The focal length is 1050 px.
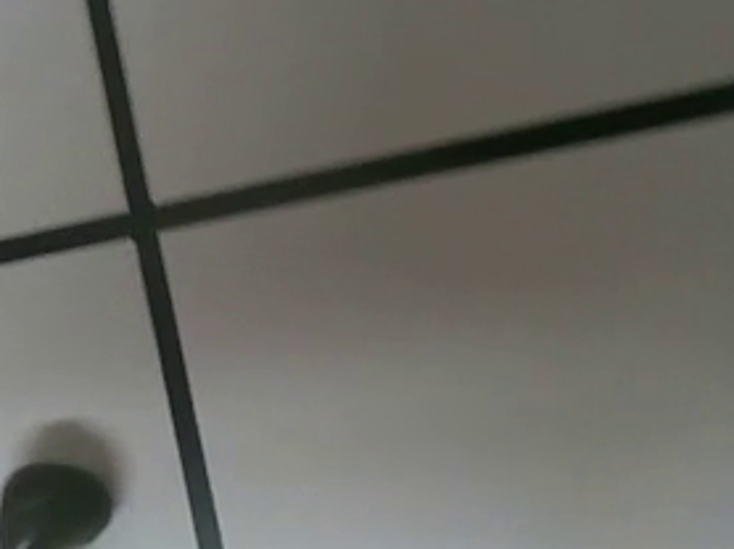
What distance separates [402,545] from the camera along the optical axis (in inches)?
5.76

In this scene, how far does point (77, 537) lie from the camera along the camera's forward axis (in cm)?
14.9

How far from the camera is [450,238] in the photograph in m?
0.141

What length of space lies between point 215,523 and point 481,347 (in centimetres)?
4.7

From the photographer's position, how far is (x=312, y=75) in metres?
0.142

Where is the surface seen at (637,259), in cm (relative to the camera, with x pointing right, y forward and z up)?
(3.3, 13.8, 0.2)

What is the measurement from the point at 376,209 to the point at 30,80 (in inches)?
2.12

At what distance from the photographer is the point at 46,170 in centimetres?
14.9

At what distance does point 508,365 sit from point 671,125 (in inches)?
1.41

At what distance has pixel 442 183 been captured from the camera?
141 mm

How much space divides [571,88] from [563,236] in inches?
0.73

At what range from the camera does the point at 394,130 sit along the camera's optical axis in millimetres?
141

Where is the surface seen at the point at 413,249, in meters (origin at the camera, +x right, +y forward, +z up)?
(0.006, 0.142, 0.003)

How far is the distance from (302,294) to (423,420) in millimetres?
24

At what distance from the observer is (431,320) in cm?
14.3

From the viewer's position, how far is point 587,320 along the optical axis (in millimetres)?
140

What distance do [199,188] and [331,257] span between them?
0.83 inches

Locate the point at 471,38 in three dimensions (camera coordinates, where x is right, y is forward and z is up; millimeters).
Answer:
(13, 138, 30)
